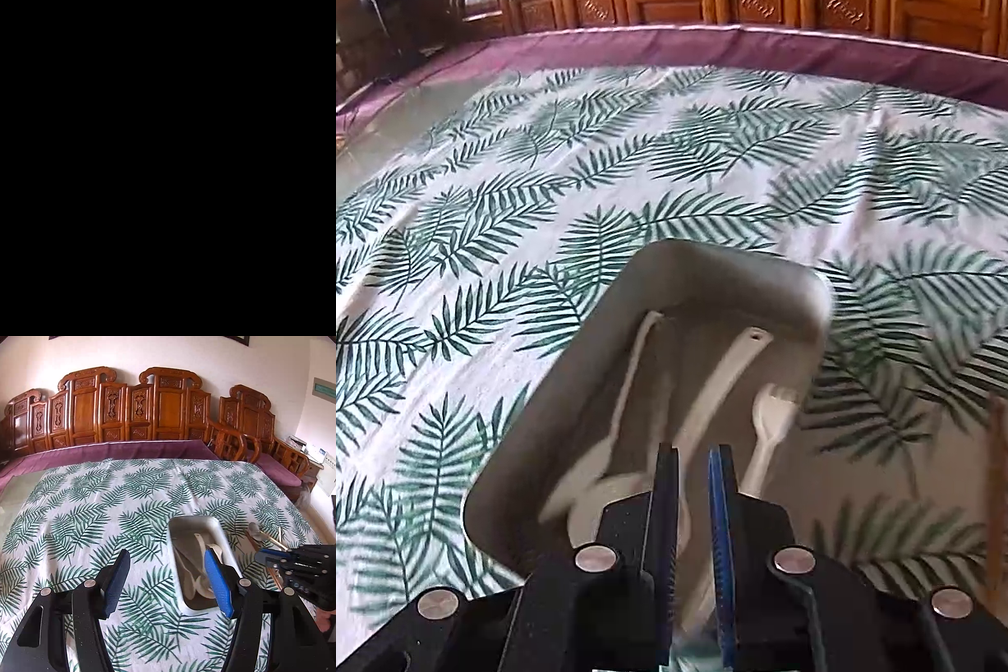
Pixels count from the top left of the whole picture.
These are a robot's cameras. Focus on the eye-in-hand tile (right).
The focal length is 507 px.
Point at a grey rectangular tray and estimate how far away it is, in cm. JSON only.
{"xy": [782, 283], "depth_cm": 29.0}
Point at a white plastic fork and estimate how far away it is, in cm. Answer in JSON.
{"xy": [767, 431], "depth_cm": 25.2}
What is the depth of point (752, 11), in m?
1.085
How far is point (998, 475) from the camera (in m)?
0.235
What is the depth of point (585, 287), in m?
0.367
